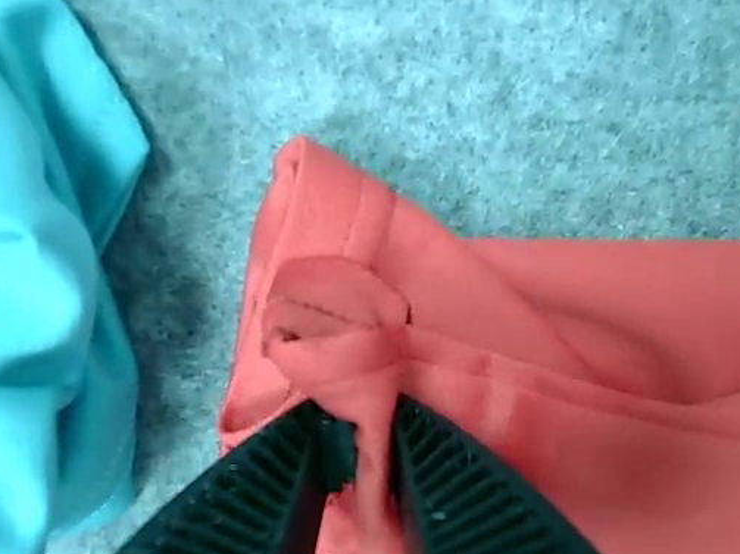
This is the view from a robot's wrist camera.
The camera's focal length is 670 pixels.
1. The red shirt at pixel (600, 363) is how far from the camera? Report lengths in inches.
~4.9 inches
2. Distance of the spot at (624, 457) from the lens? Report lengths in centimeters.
~12.3 centimeters
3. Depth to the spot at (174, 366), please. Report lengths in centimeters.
~13.8 centimeters
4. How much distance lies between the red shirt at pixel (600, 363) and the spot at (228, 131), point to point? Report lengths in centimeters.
~8.2 centimeters
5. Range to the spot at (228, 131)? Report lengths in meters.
~0.127 meters
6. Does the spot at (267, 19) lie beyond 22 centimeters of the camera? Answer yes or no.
no
